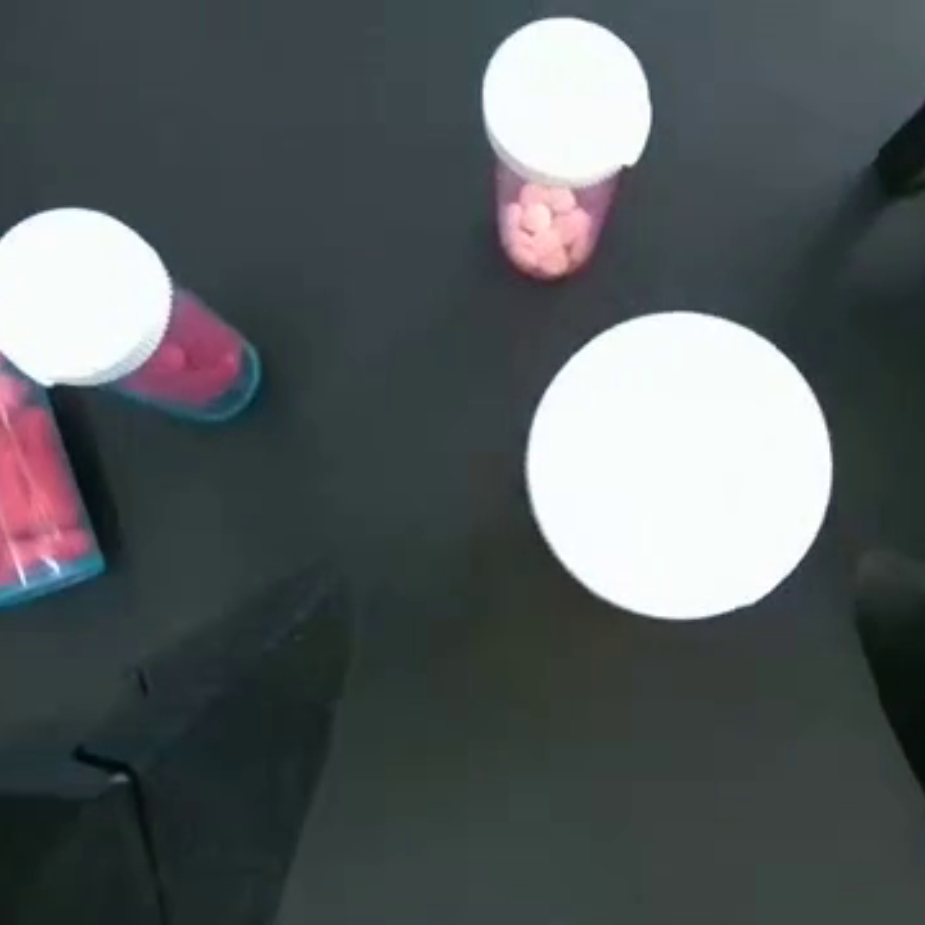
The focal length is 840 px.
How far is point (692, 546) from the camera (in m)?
0.123
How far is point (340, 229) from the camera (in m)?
0.190
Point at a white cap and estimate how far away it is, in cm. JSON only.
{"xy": [563, 86], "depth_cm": 13.0}
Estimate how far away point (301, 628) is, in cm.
8.8
